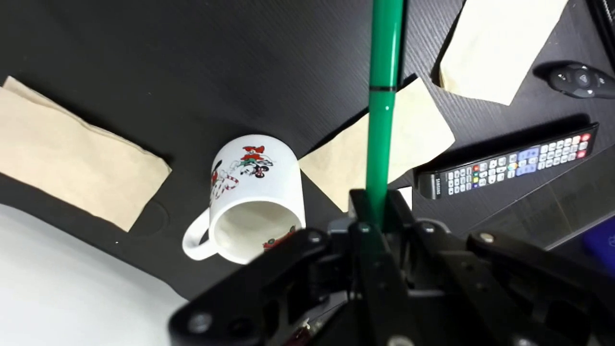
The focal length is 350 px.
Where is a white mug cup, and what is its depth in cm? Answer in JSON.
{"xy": [259, 185], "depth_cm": 31.5}
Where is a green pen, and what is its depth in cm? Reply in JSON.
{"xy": [382, 108], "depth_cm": 14.2}
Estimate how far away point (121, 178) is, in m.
0.384
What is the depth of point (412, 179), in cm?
45.8
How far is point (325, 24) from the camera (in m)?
0.324
